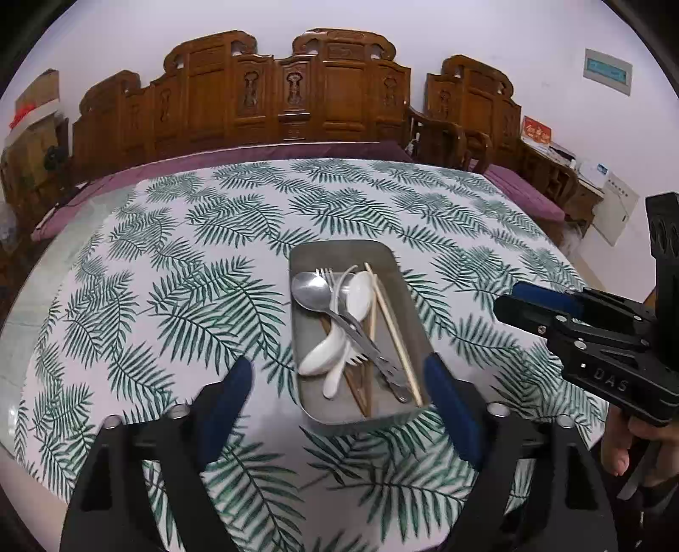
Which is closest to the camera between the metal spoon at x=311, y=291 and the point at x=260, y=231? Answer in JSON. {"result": "metal spoon at x=311, y=291"}
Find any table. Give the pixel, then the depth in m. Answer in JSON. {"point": [170, 272], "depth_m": 0.334}
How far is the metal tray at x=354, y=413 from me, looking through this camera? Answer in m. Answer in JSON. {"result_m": 0.225}
